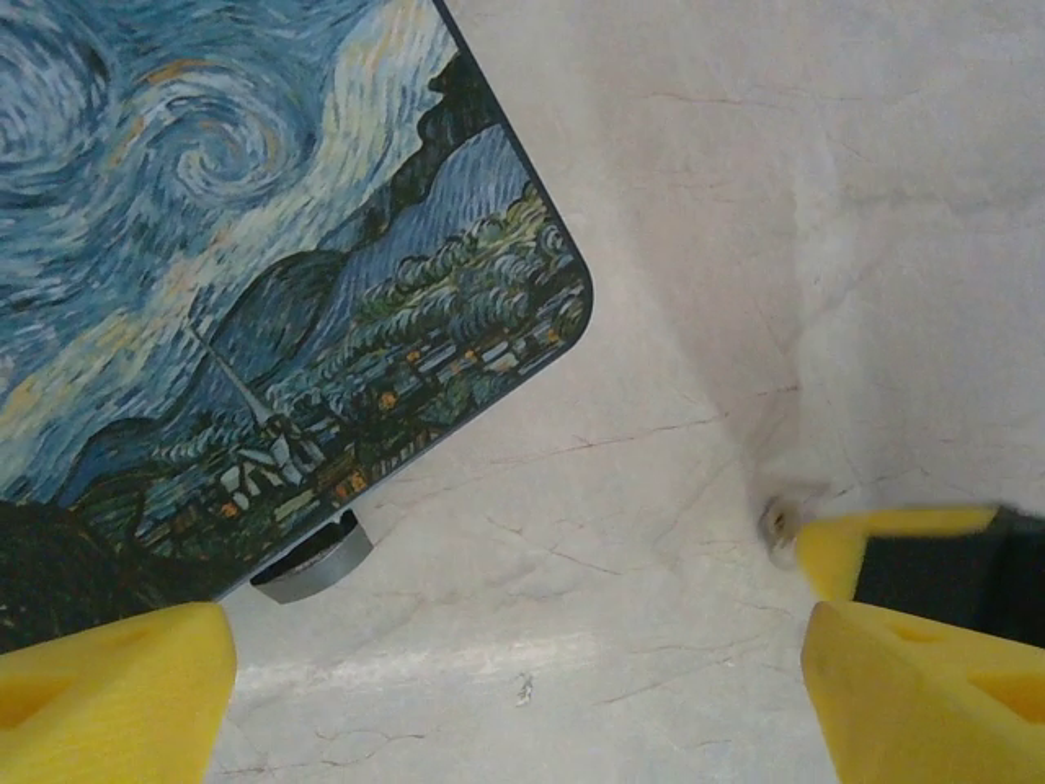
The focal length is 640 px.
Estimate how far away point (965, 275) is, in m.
0.293
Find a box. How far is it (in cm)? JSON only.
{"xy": [245, 245], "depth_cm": 11.6}
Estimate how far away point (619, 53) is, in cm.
22.1
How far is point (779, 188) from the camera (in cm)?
25.0
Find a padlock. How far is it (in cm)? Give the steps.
Pixel: (311, 567)
Opposite edges: (270, 597), (364, 529)
Span in pixels = √((364 - 270)² + (597 - 529)²) = 116 px
Physical span ≈ 3.2 cm
Distance = focal length · physical span / span in pixels = 640 · 3.2 / 116 = 17.7 cm
